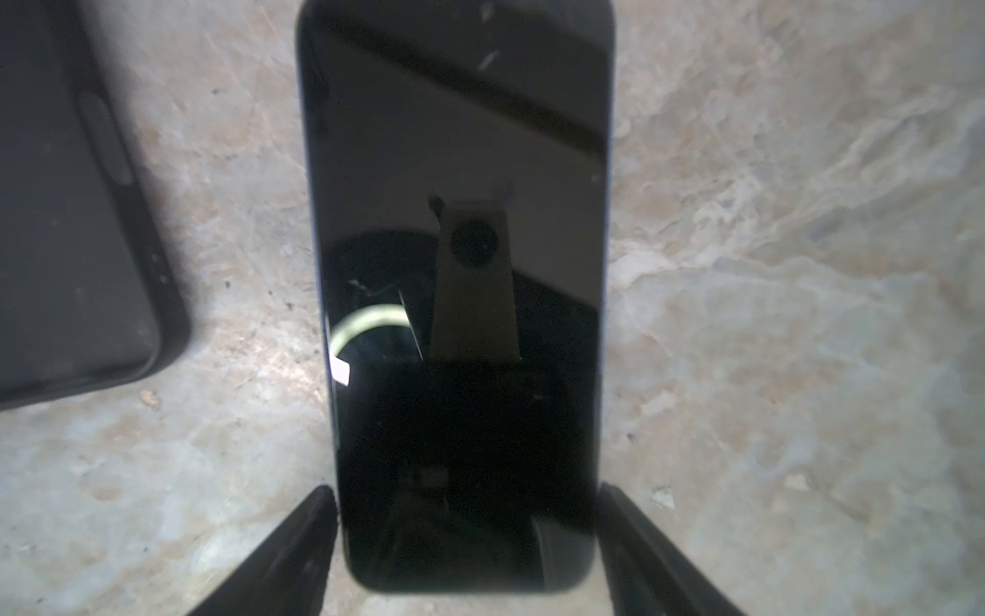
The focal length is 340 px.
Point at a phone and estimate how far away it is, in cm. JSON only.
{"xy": [456, 99], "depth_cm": 8.0}
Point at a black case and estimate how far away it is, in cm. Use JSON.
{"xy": [94, 319], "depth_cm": 9.1}
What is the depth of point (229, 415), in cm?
9.8
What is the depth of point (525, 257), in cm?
8.5
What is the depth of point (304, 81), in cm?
7.9
